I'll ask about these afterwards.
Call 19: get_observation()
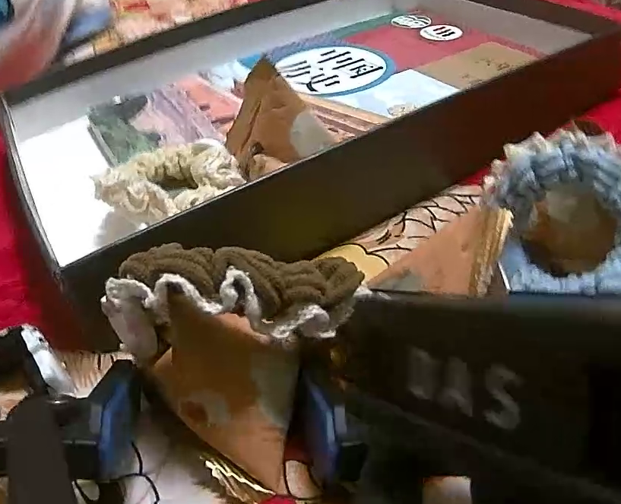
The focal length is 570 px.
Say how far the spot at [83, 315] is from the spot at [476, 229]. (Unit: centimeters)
approximately 11.8 cm
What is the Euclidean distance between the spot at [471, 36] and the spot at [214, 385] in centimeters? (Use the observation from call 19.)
approximately 32.0 cm
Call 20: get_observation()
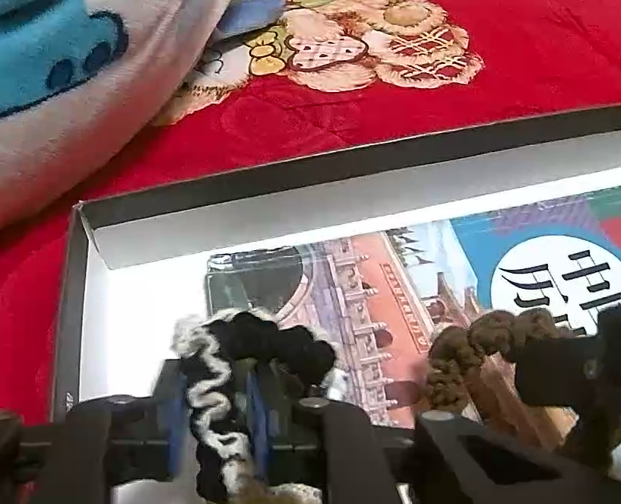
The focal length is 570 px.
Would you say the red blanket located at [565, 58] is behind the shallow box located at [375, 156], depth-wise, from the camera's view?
yep
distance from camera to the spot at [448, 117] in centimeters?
approximately 30.7 cm
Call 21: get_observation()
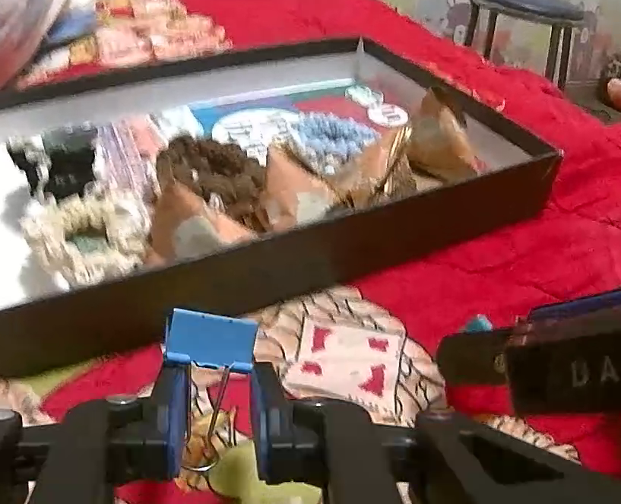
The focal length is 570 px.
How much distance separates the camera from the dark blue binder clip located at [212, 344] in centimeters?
approximately 15.4 cm
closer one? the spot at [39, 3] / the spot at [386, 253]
the spot at [386, 253]
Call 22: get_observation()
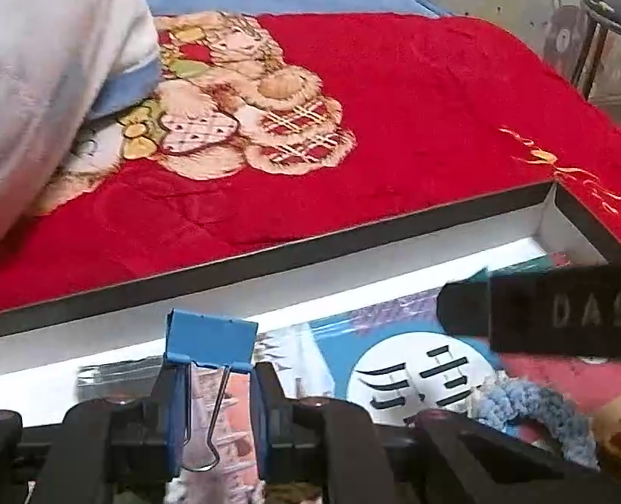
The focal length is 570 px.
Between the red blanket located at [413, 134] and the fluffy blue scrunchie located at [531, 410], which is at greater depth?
the red blanket
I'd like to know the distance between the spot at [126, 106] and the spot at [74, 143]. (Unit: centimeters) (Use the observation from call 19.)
approximately 4.2 cm
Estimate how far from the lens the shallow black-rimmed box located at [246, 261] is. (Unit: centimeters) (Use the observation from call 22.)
approximately 24.7 cm
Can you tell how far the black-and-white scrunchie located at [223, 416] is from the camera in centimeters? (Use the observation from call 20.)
approximately 13.3 cm
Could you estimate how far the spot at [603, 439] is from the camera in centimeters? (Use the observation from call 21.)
approximately 19.7 cm
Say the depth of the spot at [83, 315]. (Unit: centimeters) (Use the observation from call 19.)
approximately 16.5 cm
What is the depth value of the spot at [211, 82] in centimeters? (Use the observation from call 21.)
approximately 40.1 cm
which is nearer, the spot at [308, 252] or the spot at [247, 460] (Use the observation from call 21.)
the spot at [247, 460]
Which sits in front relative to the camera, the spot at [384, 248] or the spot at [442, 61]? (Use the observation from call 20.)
the spot at [384, 248]
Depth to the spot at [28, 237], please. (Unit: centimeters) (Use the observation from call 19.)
approximately 23.9 cm
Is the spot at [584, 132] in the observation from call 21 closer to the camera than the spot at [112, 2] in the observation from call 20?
nope
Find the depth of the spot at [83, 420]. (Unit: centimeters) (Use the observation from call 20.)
approximately 8.9 cm
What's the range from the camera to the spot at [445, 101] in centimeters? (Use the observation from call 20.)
approximately 32.1 cm
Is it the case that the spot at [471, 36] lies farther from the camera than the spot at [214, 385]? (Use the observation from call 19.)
yep
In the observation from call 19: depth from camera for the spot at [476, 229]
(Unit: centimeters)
approximately 14.7 cm
